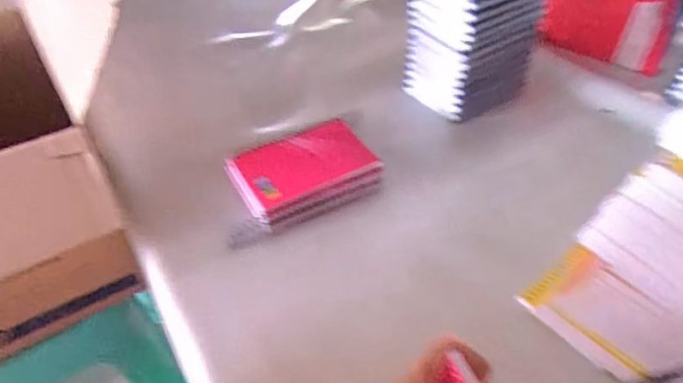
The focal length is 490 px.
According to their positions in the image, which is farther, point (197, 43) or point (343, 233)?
point (197, 43)

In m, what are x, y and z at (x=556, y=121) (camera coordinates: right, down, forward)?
(0.245, -0.079, 0.554)

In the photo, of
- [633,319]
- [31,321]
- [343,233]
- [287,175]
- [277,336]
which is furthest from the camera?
[31,321]

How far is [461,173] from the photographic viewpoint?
0.500 meters

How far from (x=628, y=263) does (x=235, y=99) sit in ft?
1.636

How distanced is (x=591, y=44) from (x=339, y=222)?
41.3cm

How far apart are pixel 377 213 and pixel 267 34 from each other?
34.0 centimetres

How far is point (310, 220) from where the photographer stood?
0.456 meters

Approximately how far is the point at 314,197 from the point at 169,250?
13.5 cm

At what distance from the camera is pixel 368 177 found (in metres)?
0.473

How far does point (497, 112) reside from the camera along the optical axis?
0.567 m

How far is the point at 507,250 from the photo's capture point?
44.1 centimetres

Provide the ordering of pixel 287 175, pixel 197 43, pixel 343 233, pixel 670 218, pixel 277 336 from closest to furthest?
1. pixel 670 218
2. pixel 277 336
3. pixel 343 233
4. pixel 287 175
5. pixel 197 43

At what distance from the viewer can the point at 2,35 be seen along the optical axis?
2.201 feet

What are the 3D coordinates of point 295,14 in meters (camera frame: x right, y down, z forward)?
(-0.067, -0.258, 0.713)

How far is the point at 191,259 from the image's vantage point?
42.1 centimetres

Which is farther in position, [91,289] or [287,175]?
[91,289]

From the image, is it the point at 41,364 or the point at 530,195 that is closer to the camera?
the point at 530,195

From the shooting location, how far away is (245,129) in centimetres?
52.8

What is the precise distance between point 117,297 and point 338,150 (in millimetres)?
378

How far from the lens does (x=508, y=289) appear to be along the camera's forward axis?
415mm

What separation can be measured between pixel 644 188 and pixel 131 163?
0.439m

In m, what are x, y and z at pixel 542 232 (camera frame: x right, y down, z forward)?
(0.187, 0.038, 0.451)
